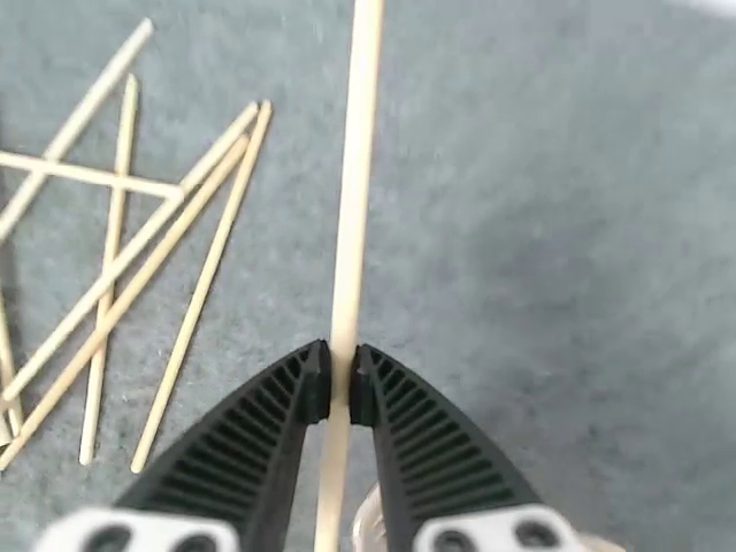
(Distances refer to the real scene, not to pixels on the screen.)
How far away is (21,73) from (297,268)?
178 millimetres

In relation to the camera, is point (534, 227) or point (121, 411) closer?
point (121, 411)

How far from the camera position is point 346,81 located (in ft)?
0.96

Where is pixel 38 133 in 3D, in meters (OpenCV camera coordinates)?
(-0.177, -0.074, 0.269)

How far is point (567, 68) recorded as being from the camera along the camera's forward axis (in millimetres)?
310

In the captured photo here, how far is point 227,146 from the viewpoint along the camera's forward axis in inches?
10.99

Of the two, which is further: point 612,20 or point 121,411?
point 612,20

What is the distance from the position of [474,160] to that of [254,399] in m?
0.22

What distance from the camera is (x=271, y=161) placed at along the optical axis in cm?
28.1

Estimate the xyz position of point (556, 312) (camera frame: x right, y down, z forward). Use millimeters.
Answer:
(98, 20, 287)

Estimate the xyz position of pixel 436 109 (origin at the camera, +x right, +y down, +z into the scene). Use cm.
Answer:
(3.3, -9.5, 29.6)

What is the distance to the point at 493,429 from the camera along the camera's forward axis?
10.79 inches

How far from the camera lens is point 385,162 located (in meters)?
0.29

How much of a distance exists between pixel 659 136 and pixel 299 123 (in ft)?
0.70

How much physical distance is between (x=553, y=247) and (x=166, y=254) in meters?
0.21

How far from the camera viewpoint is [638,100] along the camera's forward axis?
313mm

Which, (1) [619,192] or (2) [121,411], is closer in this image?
(2) [121,411]

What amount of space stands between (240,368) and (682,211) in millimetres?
266

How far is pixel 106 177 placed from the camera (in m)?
0.27

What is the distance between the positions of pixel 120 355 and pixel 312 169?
136 millimetres

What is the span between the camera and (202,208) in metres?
0.27
